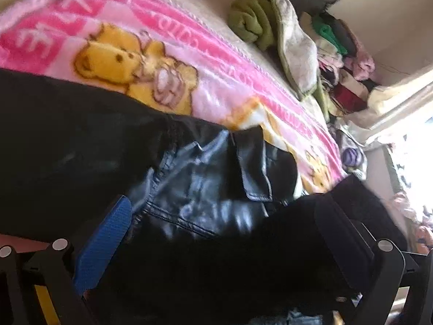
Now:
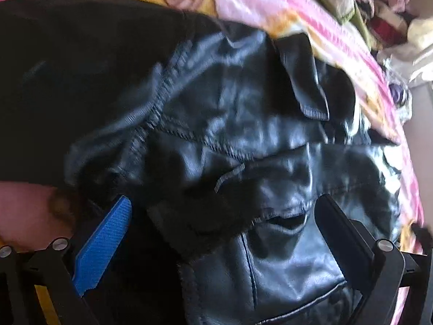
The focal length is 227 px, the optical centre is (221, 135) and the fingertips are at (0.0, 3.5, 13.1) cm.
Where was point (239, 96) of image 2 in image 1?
[202, 187]
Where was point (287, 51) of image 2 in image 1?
[242, 147]
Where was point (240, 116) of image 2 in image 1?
[201, 202]
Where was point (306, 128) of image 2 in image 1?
[251, 207]
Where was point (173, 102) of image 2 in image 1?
[159, 194]
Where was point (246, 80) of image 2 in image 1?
[209, 174]
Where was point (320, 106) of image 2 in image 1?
[264, 191]
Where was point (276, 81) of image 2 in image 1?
[231, 172]
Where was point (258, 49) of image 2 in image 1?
[220, 148]
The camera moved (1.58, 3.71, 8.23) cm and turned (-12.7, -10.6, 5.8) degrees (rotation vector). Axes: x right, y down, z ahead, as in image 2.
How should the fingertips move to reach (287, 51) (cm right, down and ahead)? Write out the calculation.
Same point in image 1: (242, 147)
Lens distortion: too large to triangulate
Depth by eye: about 25.7 cm
Right of the camera: about 8.1 cm
Down from the camera: about -10.4 cm
Offset = (right, down, depth) - fingertips = (8.1, -10.4, 25.7) - (0.0, 3.5, 13.1) = (8.1, -13.9, 12.6) cm
Would closing now pinch that exact spot? no
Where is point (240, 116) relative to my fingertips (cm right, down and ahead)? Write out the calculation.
Same point in image 1: (201, 202)
Lens distortion: too large to triangulate
Depth by eye: about 19.2 cm
Right of the camera = (x - centre x) * depth / focal length = (240 - 221) * 19.2 / 227 = 1.6 cm
Down from the camera = (y - centre y) * depth / focal length = (116 - 135) * 19.2 / 227 = -1.6 cm
Offset = (right, down, depth) - fingertips = (1.6, -1.6, 19.2) - (0.0, 3.5, 13.1) = (1.6, -5.1, 6.1) cm
Would closing now pinch that exact spot? no
